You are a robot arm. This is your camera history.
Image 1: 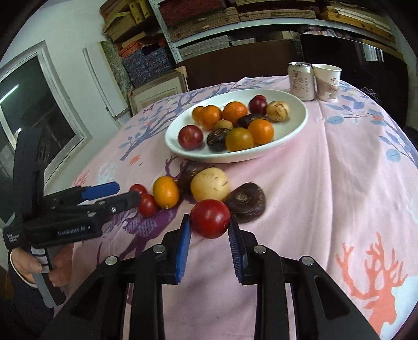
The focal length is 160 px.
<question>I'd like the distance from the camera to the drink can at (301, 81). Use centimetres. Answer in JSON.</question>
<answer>{"result_cm": 26.4}</answer>
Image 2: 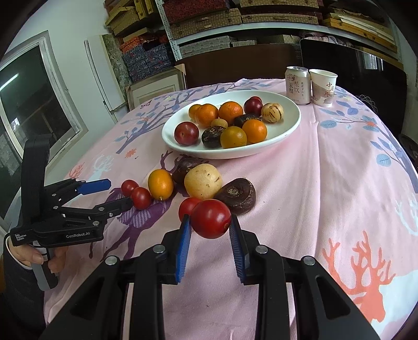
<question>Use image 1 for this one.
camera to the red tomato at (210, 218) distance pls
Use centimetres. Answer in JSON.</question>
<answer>{"result_cm": 10.7}</answer>
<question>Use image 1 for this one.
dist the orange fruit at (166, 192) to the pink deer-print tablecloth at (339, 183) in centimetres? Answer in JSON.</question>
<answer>{"result_cm": 20.5}</answer>
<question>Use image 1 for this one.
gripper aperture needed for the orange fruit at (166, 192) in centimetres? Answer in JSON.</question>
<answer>{"result_cm": 3.3}</answer>
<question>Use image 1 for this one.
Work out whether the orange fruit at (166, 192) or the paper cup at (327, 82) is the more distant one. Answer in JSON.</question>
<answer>{"result": "paper cup"}</answer>
